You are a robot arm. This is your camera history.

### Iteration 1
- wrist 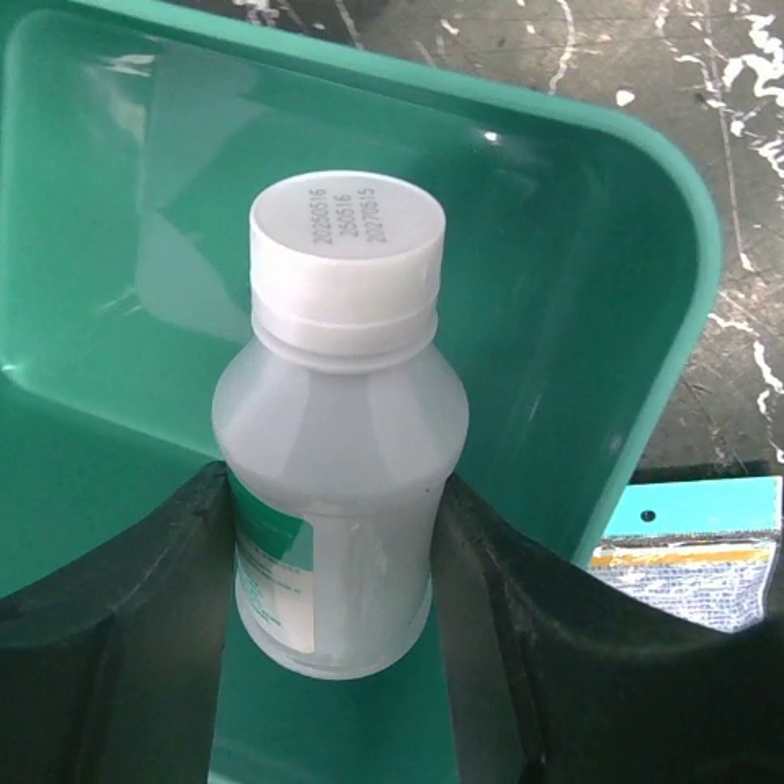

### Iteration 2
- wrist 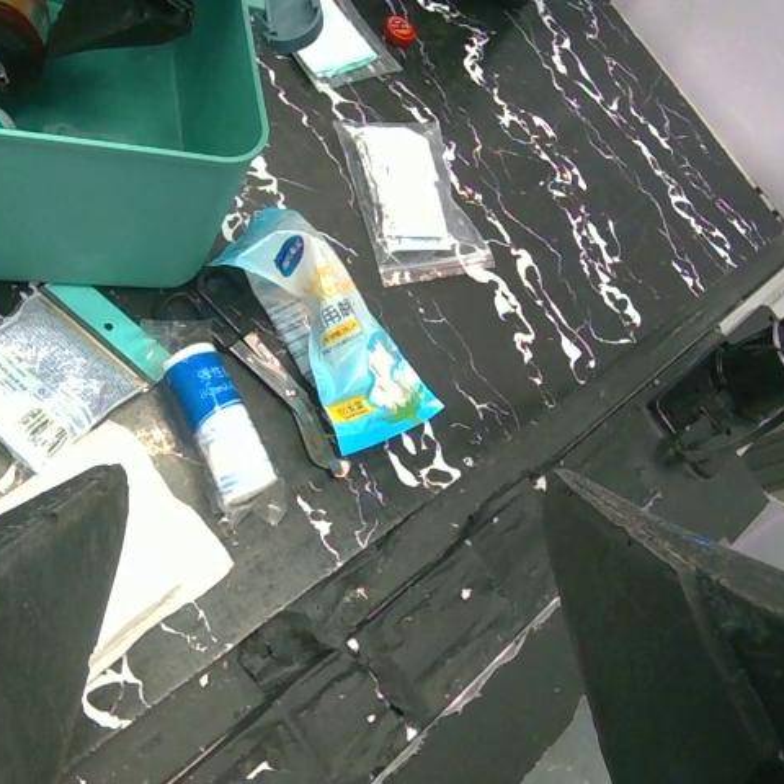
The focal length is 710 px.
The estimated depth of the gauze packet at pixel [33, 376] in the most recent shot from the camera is 346 mm.
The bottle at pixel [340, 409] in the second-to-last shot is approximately 42 mm in width.
